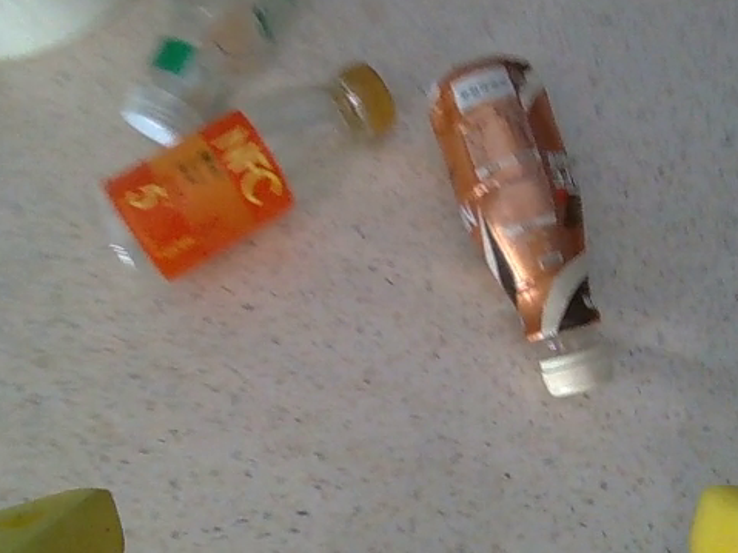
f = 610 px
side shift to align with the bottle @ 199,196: 0.094 metres to the left
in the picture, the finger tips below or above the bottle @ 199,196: below
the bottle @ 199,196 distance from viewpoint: 0.281 metres
